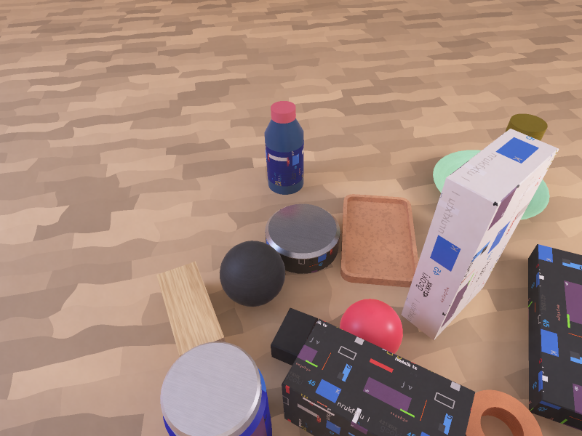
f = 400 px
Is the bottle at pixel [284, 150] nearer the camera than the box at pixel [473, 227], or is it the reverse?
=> The box is closer.
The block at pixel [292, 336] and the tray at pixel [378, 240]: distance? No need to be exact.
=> Somewhere around 17 cm.
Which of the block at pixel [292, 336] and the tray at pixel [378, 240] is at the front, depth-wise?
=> The closer one is the block.
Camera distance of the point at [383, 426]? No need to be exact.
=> Maybe 27 cm.
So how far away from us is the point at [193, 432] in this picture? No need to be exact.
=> I'd say 24 cm.
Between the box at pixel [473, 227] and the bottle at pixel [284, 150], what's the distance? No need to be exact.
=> It's about 26 cm.
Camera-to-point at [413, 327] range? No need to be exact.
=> About 40 cm from the camera.
